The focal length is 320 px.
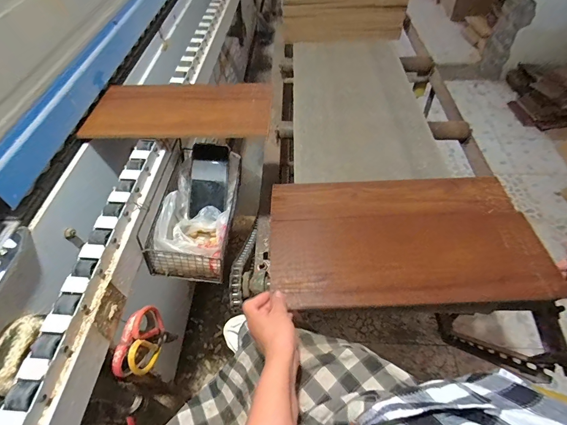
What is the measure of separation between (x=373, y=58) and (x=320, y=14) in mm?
479

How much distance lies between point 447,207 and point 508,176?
77.53 inches

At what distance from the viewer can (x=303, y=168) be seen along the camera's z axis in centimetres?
83.9

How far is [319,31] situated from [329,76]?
2.255 ft

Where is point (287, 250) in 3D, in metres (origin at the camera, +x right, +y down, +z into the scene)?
(0.006, 0.069, 0.578)

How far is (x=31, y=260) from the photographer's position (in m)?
0.466

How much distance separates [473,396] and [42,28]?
821 millimetres

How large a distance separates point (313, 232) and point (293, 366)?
253 mm

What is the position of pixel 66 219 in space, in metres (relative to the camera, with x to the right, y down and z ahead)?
(-0.381, 0.012, 0.555)

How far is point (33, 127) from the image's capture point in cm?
50.2

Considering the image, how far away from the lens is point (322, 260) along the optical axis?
0.564m

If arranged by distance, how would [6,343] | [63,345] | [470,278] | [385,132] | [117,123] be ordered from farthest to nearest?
[385,132] > [117,123] > [470,278] > [6,343] > [63,345]

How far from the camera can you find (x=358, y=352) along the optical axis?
516 mm

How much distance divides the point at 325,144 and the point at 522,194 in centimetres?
180.3

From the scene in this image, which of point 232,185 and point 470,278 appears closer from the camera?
point 470,278

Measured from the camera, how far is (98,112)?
0.628 meters

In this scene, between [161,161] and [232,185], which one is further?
[232,185]

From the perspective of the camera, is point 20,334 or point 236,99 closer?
point 20,334

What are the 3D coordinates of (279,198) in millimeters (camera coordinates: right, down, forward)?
(-9, -29, 673)

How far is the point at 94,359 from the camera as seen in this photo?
1.385ft

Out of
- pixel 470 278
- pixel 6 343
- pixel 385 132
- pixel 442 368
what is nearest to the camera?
pixel 6 343

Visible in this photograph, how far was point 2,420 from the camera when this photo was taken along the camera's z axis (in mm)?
317

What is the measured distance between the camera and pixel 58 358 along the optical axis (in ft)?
1.196
